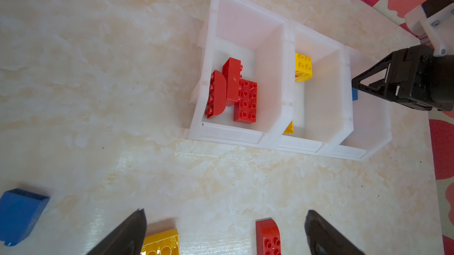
how do i move the hand so it points straight at the yellow brick near (x=159, y=251), left/right and up/down
=> Roughly 3.0 inches left and 5.2 inches down.
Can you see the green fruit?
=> No
